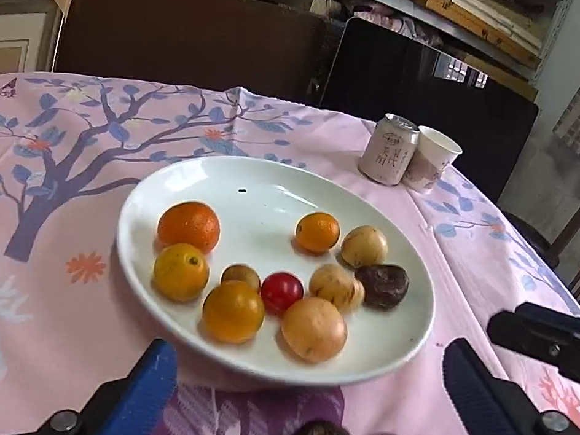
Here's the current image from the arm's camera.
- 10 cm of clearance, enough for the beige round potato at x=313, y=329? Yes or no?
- Yes
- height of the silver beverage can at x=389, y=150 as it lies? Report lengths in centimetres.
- It stands 8.1 cm high.
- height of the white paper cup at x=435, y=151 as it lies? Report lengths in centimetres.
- Its top is 7.9 cm up.
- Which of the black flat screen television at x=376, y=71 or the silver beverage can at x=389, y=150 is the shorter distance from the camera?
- The silver beverage can, by the look of it.
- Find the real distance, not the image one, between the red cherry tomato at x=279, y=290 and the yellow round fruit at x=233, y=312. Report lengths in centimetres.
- Around 4.6 cm.
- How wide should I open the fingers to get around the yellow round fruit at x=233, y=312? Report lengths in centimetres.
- About 3.6 cm across.
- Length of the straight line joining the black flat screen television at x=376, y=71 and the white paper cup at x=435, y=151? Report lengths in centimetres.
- Approximately 75.6 cm.
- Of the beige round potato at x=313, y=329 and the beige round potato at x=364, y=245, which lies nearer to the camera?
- Should be the beige round potato at x=313, y=329.
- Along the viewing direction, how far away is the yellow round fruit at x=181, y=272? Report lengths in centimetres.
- Maybe 22.0 cm.
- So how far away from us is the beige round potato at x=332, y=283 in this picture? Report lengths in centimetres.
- Somewhere near 25.8 cm.
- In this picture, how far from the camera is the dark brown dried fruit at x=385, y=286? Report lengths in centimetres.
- 29.8 cm from the camera.
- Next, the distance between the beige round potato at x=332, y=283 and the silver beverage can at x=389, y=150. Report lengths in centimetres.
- Approximately 29.4 cm.
